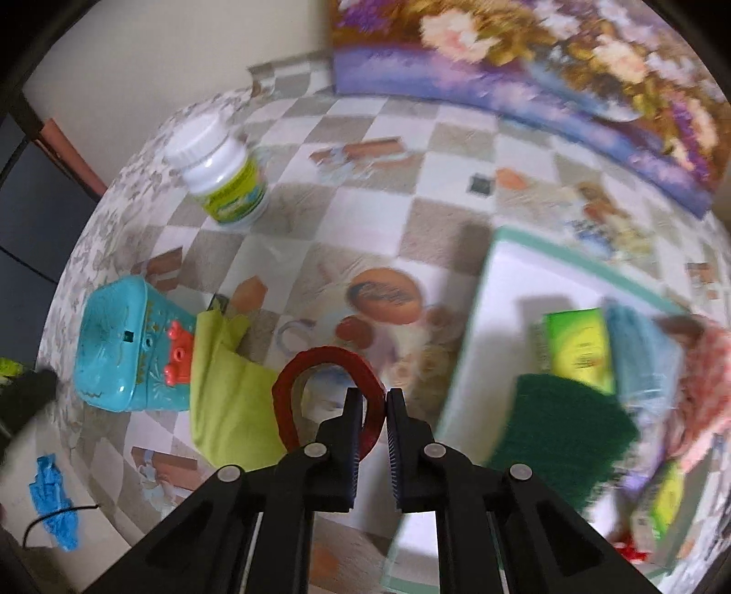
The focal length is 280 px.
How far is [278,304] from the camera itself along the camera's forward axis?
197 mm

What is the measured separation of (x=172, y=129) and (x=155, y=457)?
0.571 meters

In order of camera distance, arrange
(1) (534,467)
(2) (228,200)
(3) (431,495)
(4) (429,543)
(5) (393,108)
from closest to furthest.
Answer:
1. (3) (431,495)
2. (1) (534,467)
3. (4) (429,543)
4. (2) (228,200)
5. (5) (393,108)

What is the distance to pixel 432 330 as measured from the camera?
178mm

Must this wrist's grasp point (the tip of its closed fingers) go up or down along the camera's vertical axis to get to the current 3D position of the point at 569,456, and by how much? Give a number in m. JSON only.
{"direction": "down", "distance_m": 0.024}

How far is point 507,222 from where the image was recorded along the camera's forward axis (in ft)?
0.641

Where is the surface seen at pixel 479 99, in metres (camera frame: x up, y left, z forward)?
(0.264, -0.129, 0.236)

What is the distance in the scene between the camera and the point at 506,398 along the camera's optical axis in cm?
15.5

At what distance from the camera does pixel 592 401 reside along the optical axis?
9.5 centimetres

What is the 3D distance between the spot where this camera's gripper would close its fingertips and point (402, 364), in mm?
49

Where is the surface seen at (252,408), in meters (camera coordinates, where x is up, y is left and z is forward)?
(-0.051, 0.070, 0.151)

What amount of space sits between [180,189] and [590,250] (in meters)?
0.451

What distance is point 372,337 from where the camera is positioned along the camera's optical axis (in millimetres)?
181

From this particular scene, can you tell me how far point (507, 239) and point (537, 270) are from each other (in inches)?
1.42

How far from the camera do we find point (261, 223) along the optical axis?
8.83 inches

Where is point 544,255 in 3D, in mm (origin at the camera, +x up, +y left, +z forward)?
(46, -121, 164)

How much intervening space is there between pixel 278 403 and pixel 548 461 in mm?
128

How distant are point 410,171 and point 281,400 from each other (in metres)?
0.212

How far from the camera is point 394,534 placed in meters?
0.139

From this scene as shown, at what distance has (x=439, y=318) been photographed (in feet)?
0.589

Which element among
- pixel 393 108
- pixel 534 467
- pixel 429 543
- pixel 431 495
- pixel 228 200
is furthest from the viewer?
pixel 393 108

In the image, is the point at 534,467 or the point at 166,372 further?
the point at 166,372

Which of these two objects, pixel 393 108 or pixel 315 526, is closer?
pixel 315 526

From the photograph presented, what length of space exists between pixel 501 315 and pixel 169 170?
462mm

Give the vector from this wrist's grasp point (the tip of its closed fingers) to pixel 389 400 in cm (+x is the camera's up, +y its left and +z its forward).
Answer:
(0.4, -0.7, -1.5)

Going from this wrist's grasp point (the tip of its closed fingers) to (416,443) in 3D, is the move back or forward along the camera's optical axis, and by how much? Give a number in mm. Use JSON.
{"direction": "back", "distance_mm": 43}
